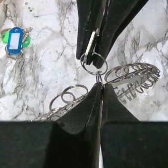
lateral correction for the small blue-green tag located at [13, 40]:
left
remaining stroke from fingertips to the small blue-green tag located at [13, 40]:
6 inches
